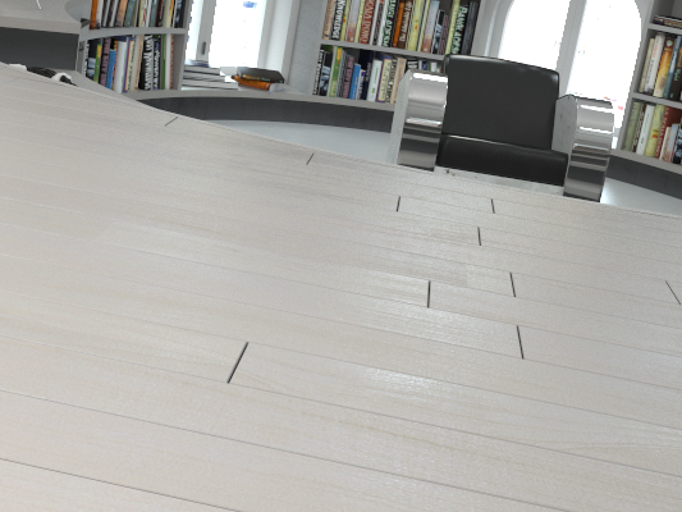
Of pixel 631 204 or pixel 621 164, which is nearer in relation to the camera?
pixel 631 204

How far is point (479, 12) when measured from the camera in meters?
6.64

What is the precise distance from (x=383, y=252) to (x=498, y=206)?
1.74 feet

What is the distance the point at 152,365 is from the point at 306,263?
1.64ft

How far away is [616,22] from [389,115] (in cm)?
2517

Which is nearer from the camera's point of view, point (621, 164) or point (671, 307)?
point (671, 307)

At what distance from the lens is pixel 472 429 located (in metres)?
1.26

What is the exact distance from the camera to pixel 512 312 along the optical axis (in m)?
1.67

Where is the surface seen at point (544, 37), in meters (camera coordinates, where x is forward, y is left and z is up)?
(30.30, -5.42, 5.83)

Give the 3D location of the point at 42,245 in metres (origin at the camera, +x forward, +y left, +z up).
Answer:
(1.60, 0.42, 0.01)

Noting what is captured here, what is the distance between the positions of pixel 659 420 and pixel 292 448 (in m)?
0.49

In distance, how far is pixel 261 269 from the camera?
65.5 inches

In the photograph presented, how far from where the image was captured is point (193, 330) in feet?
4.57

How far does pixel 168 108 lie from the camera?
6.04 m

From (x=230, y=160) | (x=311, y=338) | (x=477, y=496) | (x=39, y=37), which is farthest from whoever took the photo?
(x=39, y=37)

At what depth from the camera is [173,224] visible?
1.80 meters

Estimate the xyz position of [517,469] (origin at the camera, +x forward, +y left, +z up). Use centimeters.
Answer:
(119, -18, -22)

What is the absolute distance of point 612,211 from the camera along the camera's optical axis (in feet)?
8.03

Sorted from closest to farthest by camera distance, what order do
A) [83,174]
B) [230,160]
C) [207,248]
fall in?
[207,248] → [83,174] → [230,160]

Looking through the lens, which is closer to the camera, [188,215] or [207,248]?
[207,248]

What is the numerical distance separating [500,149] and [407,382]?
327 centimetres

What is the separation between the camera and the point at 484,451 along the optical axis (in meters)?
1.21

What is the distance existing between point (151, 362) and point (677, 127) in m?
5.56
